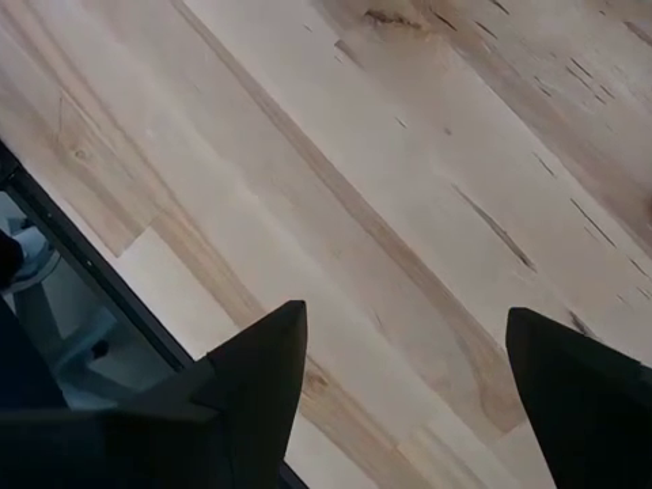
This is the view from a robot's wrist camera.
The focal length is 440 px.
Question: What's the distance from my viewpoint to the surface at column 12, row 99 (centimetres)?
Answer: ~28.6 centimetres

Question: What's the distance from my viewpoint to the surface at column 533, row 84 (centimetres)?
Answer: ~21.7 centimetres

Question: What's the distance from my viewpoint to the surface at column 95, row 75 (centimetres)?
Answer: ~27.3 centimetres

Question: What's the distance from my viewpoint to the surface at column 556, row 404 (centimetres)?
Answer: ~8.0 centimetres

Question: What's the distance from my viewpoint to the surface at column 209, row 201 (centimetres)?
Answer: ~26.2 centimetres

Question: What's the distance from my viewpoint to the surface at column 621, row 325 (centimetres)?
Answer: ~21.4 centimetres

